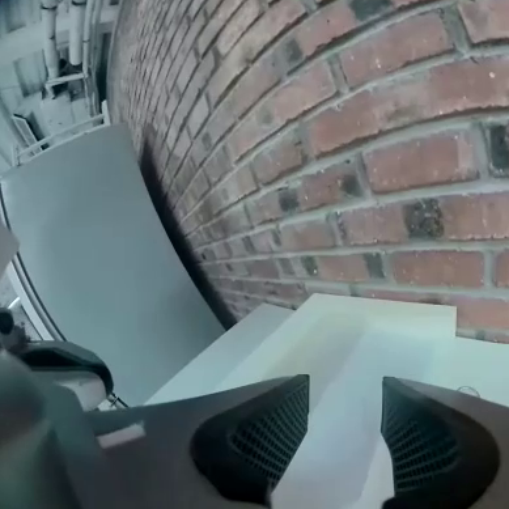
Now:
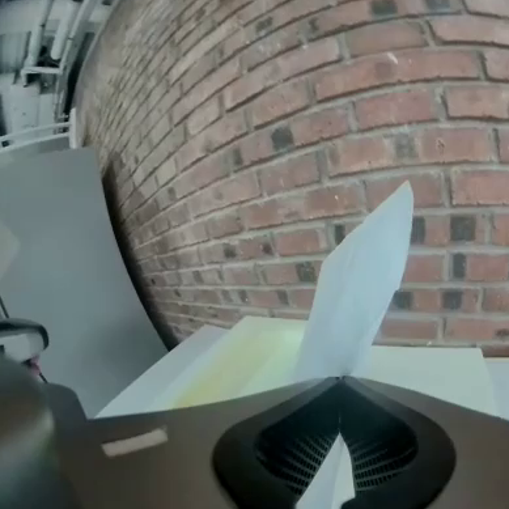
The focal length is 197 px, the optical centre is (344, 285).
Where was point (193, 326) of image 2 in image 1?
[249, 304]
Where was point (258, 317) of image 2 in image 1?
[331, 296]
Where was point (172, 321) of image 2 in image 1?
[228, 298]
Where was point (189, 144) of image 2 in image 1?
[222, 67]
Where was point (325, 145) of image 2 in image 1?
[454, 1]
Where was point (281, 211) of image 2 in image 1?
[380, 110]
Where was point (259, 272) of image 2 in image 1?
[336, 227]
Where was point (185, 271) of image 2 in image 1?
[233, 239]
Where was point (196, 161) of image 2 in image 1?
[233, 83]
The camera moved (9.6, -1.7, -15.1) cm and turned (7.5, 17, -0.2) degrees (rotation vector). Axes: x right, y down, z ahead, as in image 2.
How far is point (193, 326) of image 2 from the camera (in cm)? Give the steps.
Match in image 1: (249, 304)
Lens distortion: too large to triangulate
Depth ≈ 62.8 cm
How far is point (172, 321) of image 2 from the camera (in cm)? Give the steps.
Match in image 1: (228, 298)
Lens distortion: too large to triangulate
Depth ≈ 68.6 cm
